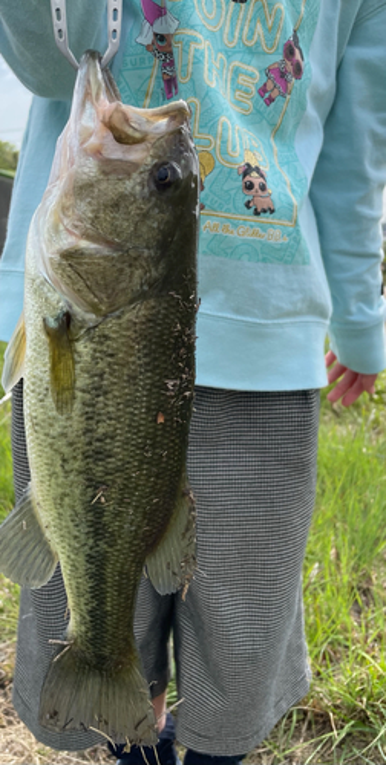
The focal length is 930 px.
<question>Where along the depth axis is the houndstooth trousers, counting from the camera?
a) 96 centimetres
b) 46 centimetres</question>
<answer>a) 96 centimetres</answer>
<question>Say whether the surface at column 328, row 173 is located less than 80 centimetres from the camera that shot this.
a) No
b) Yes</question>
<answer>a) No</answer>
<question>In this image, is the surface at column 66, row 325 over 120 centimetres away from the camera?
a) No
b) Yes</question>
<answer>a) No</answer>
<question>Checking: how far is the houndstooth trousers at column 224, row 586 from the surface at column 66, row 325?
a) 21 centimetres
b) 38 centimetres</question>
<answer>b) 38 centimetres</answer>
